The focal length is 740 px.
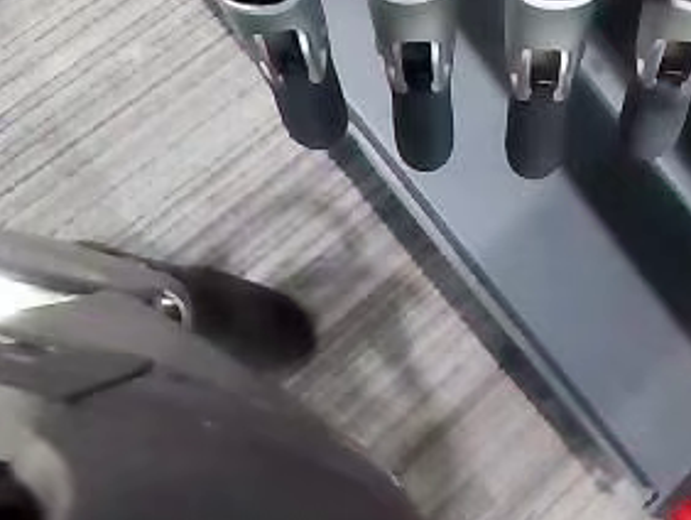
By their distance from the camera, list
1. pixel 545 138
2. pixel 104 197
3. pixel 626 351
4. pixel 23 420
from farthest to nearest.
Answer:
1. pixel 104 197
2. pixel 626 351
3. pixel 545 138
4. pixel 23 420

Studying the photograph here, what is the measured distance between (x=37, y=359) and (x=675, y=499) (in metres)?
0.459

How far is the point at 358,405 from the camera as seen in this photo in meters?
0.601

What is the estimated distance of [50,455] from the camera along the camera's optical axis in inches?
4.62

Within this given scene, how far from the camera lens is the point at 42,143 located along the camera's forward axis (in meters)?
0.572

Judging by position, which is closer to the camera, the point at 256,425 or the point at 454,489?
the point at 256,425

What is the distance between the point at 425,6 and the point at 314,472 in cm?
8.1

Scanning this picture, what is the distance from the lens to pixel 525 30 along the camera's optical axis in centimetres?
13.5

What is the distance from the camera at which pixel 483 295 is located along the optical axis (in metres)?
0.486

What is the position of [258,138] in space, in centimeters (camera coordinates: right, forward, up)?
(-6.0, 59.8, 8.9)

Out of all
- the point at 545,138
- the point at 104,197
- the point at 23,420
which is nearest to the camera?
the point at 23,420

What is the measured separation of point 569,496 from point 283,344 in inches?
10.92

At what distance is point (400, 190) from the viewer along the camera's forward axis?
49.4cm

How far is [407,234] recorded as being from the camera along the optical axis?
2.027ft

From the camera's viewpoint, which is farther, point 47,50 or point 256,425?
point 47,50

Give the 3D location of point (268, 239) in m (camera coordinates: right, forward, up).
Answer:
(-0.054, 0.595, 0.015)

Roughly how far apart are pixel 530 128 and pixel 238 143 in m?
0.456

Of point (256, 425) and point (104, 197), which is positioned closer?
point (256, 425)

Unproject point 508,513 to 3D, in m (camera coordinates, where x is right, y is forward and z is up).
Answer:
(0.136, 0.605, -0.215)

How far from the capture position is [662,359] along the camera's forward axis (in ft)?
1.600

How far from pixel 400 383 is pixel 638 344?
202 millimetres

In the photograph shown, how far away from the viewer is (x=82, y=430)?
12.6 centimetres

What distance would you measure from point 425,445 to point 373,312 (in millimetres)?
117
